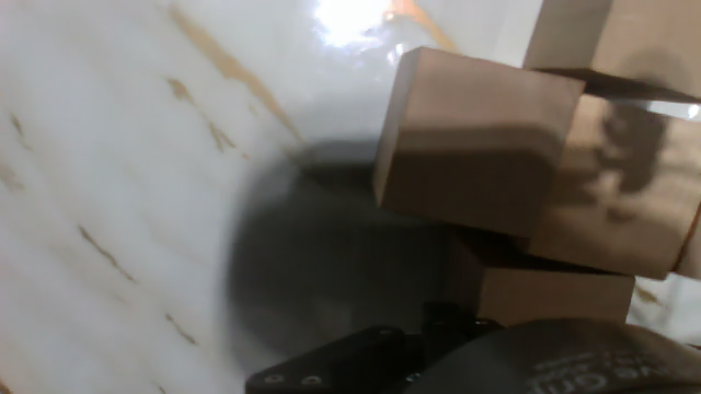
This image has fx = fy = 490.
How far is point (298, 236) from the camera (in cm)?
24.3
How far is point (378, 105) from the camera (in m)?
0.229
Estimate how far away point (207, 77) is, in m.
0.223
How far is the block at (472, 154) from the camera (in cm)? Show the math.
Actual size ≈ 5.7 cm
Opposite edges: (458, 223), (492, 63)
Size in pixels = √((492 − 458)² + (223 − 63)²) = 164 px
Distance from the camera = focal length × actual size ÷ size in pixels = 490 × 5.7 ÷ 164 = 17.0 cm
